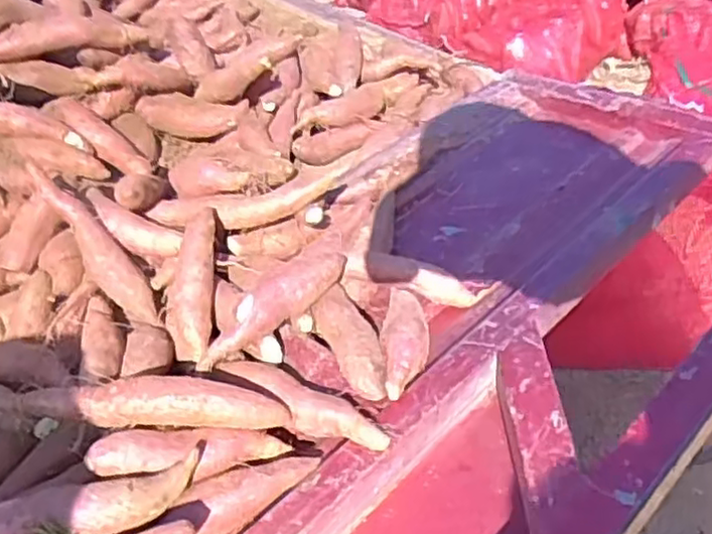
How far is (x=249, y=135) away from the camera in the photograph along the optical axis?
0.856m

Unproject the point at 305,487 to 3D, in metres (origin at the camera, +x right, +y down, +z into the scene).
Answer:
(-0.037, 0.162, 0.516)

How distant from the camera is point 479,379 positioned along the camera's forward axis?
60.8 cm

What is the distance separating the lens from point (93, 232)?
66.4 centimetres

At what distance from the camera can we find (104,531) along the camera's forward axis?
461 millimetres

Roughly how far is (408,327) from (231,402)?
166mm

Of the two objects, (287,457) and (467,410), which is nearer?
(287,457)

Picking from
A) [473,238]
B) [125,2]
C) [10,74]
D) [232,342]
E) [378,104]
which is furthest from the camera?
[125,2]

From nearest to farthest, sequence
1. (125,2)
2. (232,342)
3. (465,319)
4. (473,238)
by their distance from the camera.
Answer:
1. (232,342)
2. (465,319)
3. (473,238)
4. (125,2)

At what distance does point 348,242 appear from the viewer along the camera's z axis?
2.422ft

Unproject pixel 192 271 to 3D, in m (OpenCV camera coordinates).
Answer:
(-0.147, 0.004, 0.634)

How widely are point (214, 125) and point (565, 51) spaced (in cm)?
215.8

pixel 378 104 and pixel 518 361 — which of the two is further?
pixel 378 104

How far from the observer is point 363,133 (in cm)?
95.9

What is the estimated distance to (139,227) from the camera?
0.688 metres

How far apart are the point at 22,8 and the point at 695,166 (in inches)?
33.01

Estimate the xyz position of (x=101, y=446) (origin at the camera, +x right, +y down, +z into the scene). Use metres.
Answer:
(-0.180, 0.127, 0.495)

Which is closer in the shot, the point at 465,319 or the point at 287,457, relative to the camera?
the point at 287,457

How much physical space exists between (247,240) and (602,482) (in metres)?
0.408

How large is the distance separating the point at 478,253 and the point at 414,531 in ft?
1.069

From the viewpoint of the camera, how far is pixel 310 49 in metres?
1.065

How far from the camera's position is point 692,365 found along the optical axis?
563 millimetres

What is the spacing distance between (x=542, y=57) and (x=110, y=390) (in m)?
2.518
